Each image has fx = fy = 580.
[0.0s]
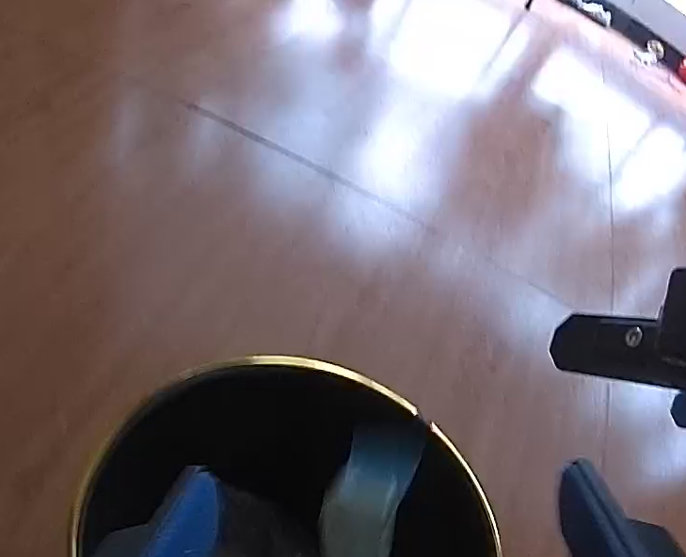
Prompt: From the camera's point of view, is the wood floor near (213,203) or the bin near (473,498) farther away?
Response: The wood floor.

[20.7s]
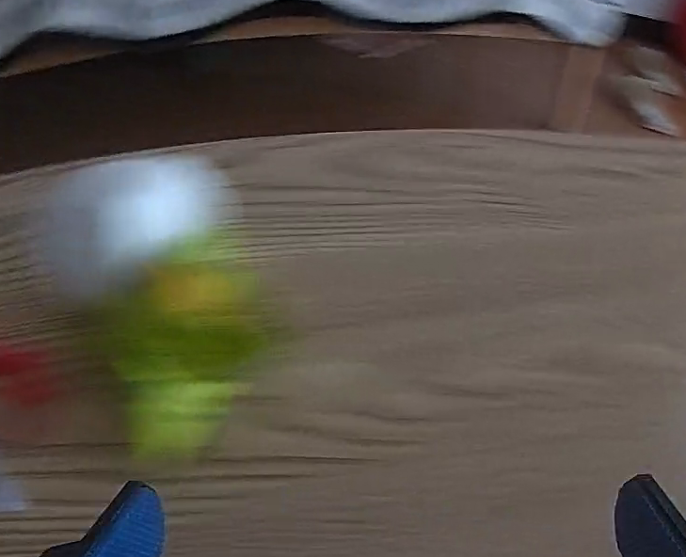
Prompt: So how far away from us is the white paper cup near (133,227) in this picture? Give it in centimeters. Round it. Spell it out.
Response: Twenty-two centimetres.

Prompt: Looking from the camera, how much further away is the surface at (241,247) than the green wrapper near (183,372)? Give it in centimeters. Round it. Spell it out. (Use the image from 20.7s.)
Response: Ten centimetres.

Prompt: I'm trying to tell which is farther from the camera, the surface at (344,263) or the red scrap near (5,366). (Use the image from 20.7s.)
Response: The surface at (344,263).

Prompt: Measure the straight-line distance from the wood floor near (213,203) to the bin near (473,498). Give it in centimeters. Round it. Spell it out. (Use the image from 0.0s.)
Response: Fifty-eight centimetres.

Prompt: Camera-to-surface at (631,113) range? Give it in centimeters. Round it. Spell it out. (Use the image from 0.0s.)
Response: One hundred seventy-three centimetres.

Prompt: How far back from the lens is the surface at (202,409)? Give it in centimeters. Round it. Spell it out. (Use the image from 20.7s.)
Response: Twenty-two centimetres.

